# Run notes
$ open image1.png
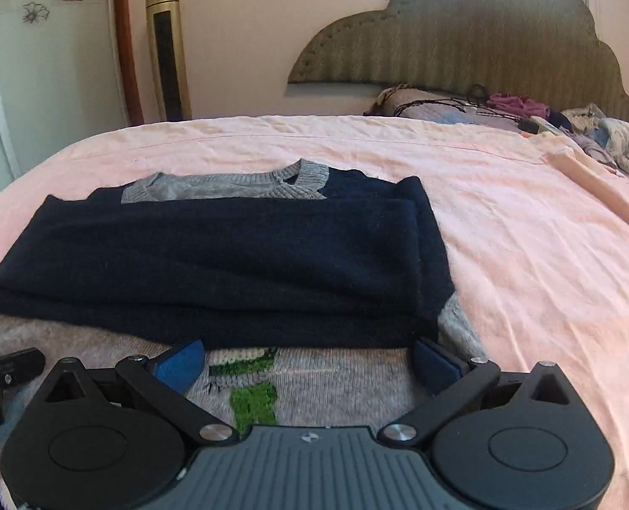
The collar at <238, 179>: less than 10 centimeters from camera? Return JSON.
{"result": false}
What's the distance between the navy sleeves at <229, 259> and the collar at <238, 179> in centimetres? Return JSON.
{"result_cm": 14.7}
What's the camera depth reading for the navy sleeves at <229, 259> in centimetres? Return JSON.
{"result_cm": 17.3}
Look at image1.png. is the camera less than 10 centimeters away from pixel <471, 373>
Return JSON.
{"result": true}
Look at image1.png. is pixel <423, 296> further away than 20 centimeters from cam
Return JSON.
{"result": false}
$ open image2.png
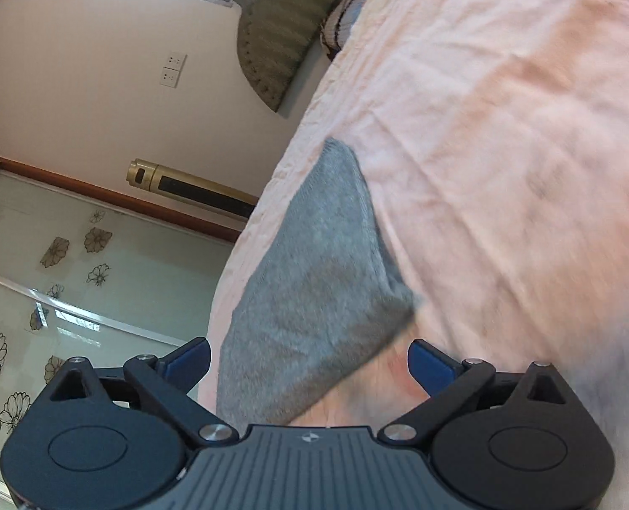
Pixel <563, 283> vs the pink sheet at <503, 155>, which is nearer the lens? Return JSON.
{"result": "pixel <563, 283>"}
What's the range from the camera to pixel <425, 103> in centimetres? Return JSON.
{"result_cm": 20.3}
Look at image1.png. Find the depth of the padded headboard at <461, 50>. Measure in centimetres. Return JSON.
{"result_cm": 96.8}
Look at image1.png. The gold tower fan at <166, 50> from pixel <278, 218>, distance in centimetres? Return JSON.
{"result_cm": 110.3}
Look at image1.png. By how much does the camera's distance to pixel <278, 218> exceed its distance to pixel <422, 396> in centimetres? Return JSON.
{"result_cm": 9.0}
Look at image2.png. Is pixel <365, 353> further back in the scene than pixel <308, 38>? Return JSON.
{"result": false}
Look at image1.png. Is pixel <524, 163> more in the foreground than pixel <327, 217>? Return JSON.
{"result": false}
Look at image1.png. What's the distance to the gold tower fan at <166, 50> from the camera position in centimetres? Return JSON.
{"result_cm": 86.4}
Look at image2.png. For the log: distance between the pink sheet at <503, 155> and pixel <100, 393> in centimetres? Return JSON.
{"result_cm": 18.1}
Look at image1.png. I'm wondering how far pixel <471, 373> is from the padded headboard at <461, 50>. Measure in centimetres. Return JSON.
{"result_cm": 136.1}
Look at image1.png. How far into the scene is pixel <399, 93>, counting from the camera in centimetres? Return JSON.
{"result_cm": 97.0}
